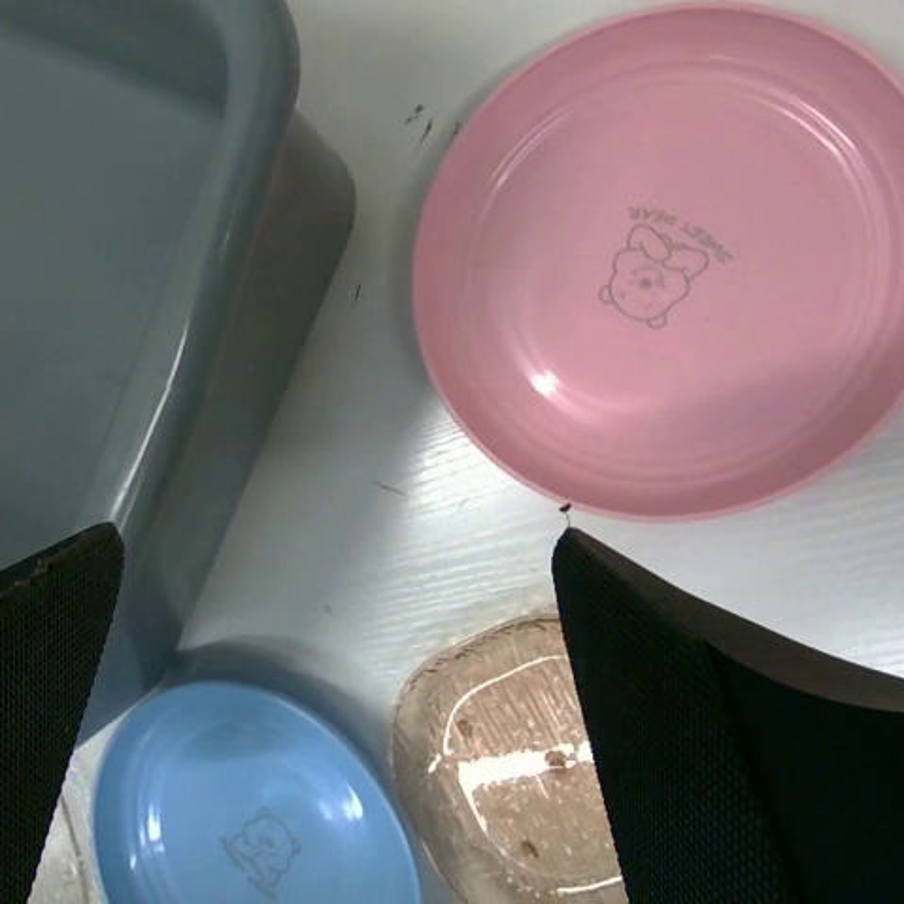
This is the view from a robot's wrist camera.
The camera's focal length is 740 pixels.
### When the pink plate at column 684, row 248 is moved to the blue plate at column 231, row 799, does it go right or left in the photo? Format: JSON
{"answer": "left"}

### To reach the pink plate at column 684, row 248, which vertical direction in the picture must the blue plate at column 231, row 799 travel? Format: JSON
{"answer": "up"}

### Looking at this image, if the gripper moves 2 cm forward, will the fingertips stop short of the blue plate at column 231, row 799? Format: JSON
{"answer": true}

